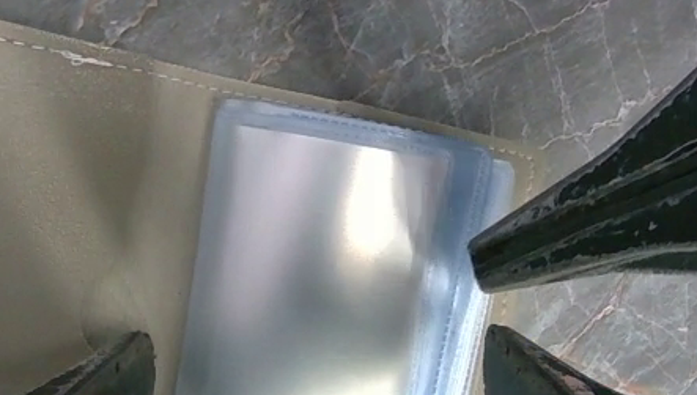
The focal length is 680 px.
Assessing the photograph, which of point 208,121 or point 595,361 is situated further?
point 595,361

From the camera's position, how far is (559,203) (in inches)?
4.86

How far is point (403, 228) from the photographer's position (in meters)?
0.149

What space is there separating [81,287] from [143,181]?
2.6 centimetres

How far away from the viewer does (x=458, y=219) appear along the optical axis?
15.6 centimetres

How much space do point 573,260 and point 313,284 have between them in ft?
0.174

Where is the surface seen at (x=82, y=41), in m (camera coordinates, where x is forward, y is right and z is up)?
(0.139, -0.054, 0.031)

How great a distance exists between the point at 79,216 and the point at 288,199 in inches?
1.75

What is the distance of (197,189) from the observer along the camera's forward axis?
151mm

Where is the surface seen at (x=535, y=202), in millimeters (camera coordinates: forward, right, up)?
(129, 35, -1)

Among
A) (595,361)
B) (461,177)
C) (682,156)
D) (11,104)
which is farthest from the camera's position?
(595,361)

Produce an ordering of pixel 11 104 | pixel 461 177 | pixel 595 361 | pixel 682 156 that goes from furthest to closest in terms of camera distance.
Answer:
pixel 595 361 > pixel 461 177 > pixel 11 104 > pixel 682 156

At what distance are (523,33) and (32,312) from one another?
0.138m

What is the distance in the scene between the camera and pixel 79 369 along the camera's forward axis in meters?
0.114

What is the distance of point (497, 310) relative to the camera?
19.0 centimetres

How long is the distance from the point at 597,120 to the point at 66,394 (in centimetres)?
15.9

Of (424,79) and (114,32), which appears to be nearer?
(114,32)

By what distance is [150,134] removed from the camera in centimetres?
14.6

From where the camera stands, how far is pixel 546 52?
0.619 ft

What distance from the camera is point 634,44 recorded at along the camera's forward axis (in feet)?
0.662

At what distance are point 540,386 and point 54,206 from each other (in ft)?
0.331

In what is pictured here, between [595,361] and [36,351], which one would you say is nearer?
[36,351]

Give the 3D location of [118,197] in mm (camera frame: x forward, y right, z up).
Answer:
(144, -49, 0)
